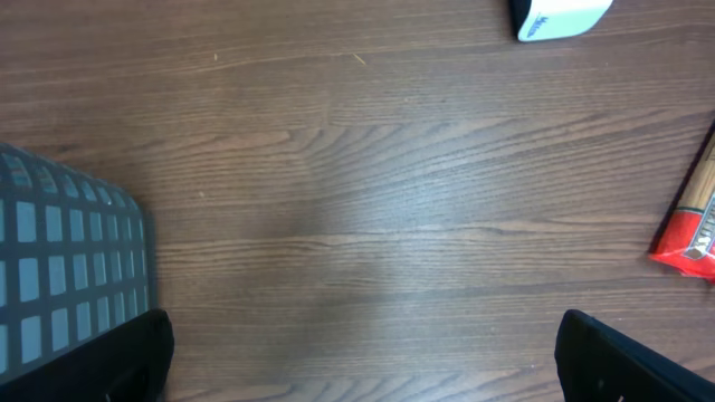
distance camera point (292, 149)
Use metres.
Somewhere near 0.423 metres.
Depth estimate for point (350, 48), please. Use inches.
It's roughly 17.1 inches from the lens.
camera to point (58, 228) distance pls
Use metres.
The depth is 0.253 metres.
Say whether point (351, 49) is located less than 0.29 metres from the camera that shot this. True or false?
false
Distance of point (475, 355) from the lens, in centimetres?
40.0 centimetres or so.
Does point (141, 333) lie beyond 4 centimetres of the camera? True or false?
true
